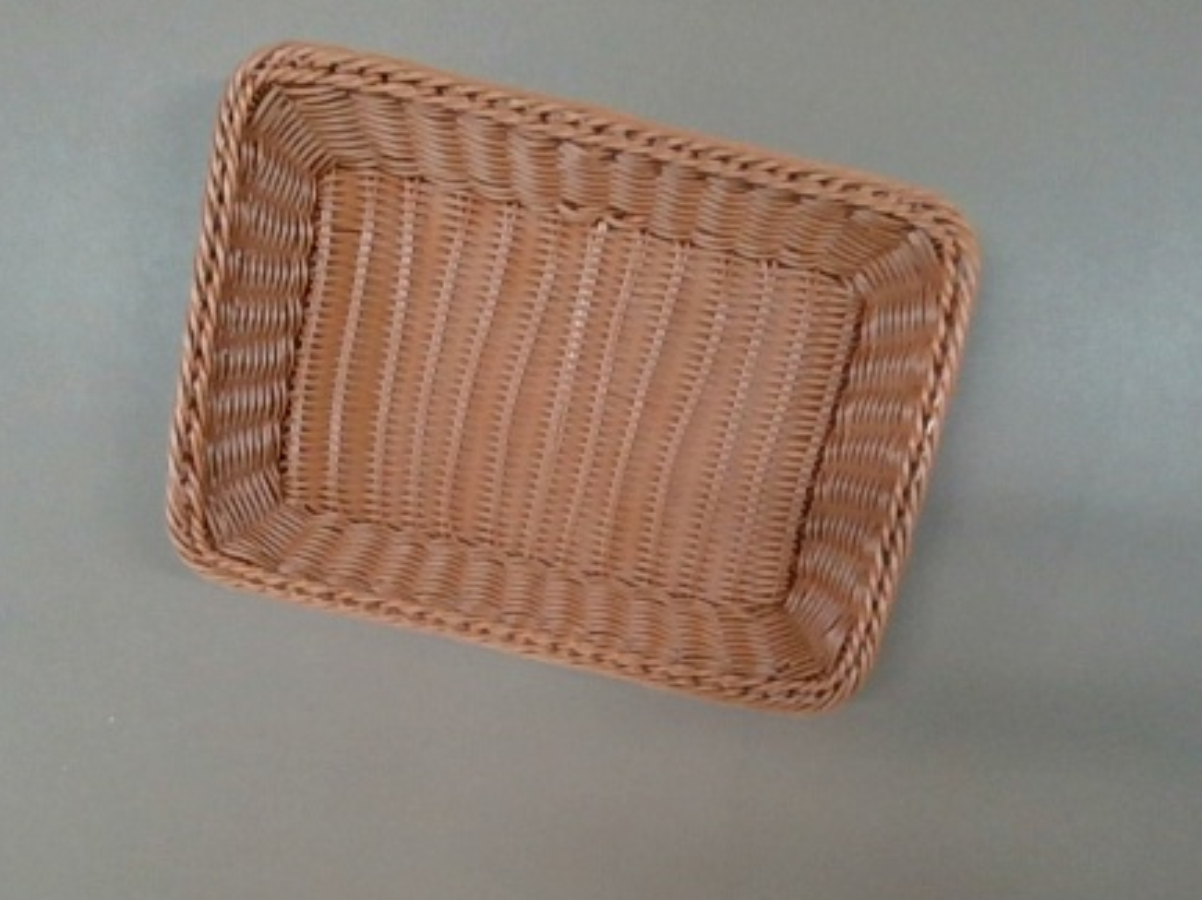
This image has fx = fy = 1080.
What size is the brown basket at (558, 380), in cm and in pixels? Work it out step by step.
Actual span ≈ 34.1 cm
Edge pixels: (195, 295), (928, 466)
Span in pixels = √((928 − 195)² + (466 − 295)²) = 753 px
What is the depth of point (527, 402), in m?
0.549
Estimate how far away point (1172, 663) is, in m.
0.576
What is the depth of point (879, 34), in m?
0.513
